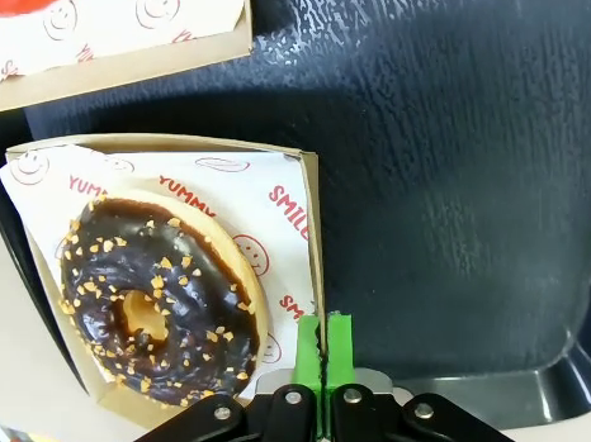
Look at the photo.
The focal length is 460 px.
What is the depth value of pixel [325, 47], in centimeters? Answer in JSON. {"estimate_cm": 14.8}
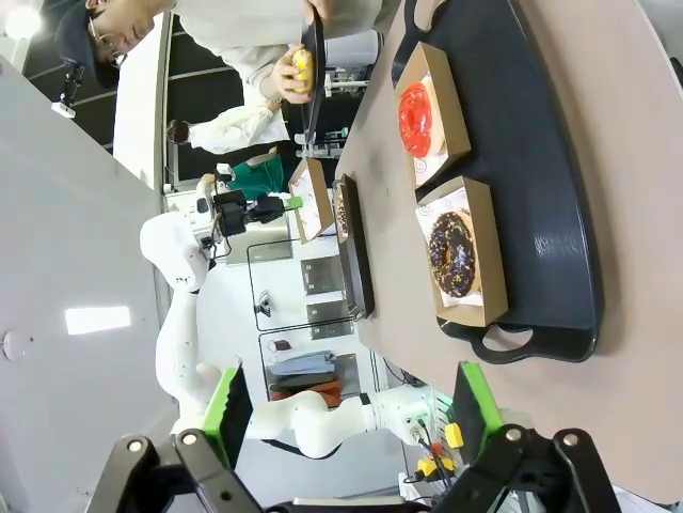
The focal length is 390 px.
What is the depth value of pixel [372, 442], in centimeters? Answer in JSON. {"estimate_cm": 415.7}
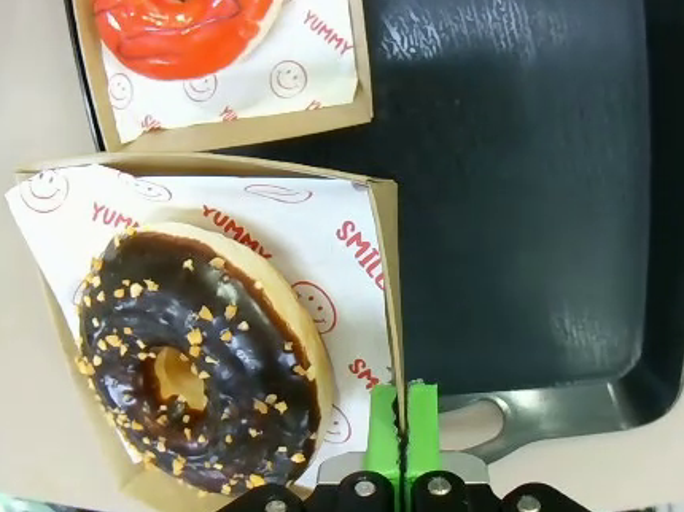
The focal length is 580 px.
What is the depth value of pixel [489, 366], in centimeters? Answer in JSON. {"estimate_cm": 31.0}
